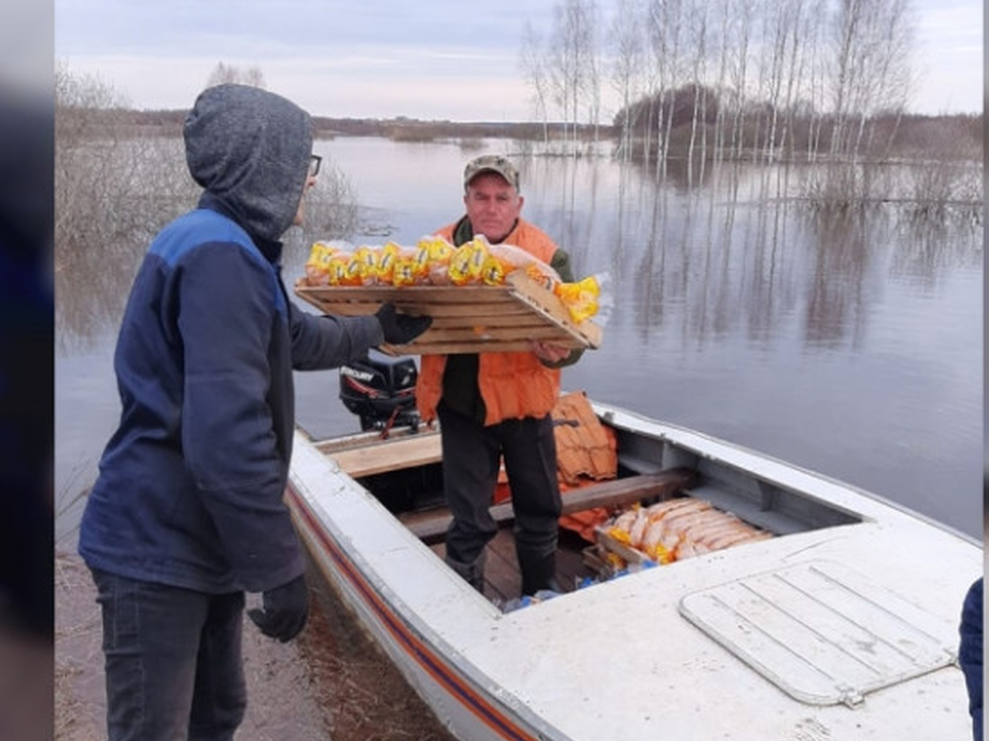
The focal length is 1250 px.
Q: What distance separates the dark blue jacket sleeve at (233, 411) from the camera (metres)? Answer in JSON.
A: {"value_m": 1.97}
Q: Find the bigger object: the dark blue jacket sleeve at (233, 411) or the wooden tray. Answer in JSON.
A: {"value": "wooden tray"}
